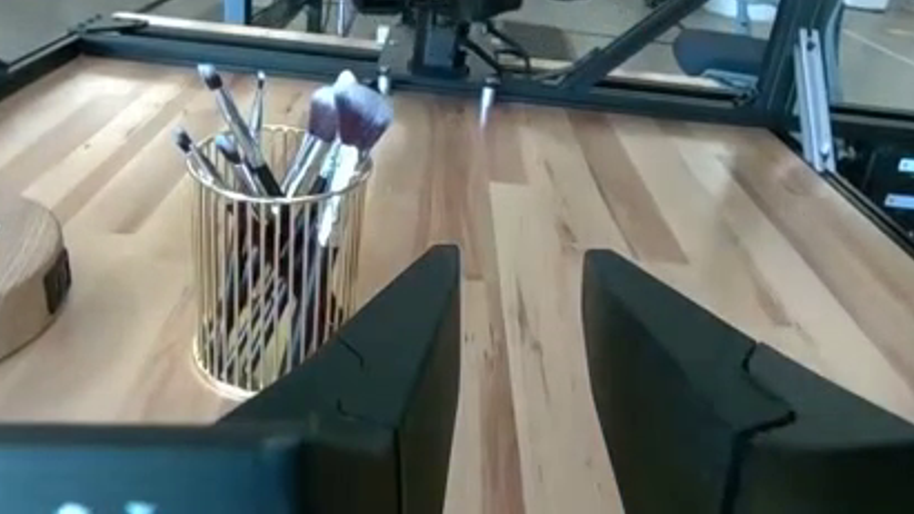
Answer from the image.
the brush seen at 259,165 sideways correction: 10 cm to the left
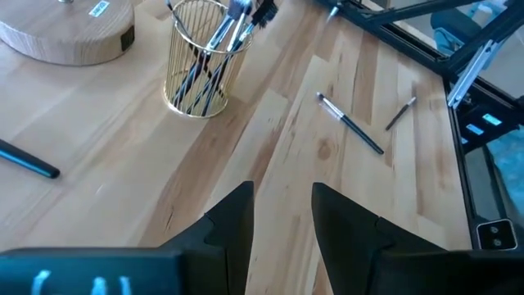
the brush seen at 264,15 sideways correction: 1 cm to the left
